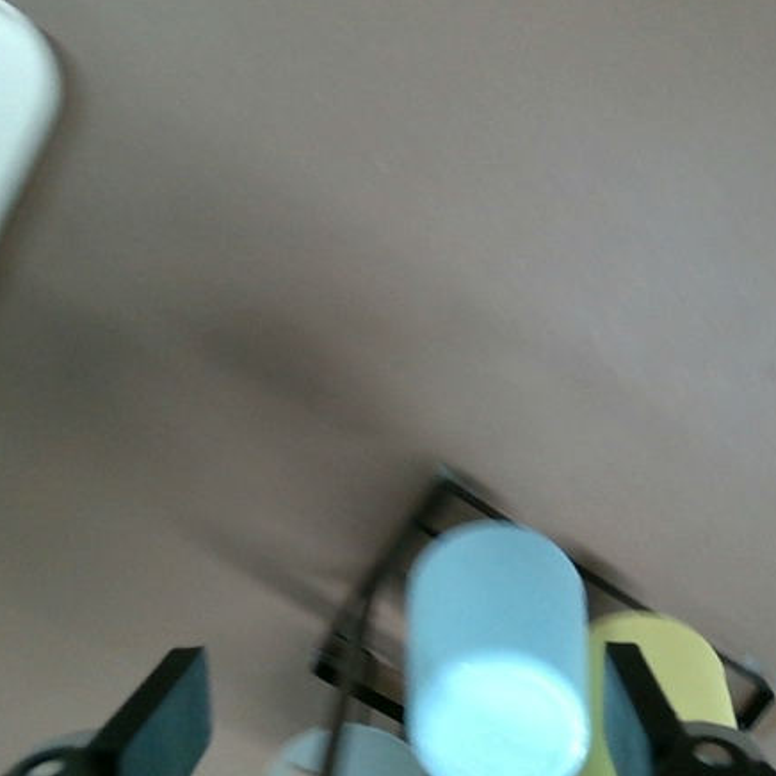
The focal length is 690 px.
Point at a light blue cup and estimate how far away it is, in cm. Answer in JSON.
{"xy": [495, 597], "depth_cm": 23.6}
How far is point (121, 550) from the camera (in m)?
0.375
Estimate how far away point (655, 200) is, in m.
0.342
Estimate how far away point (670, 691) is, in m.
0.269
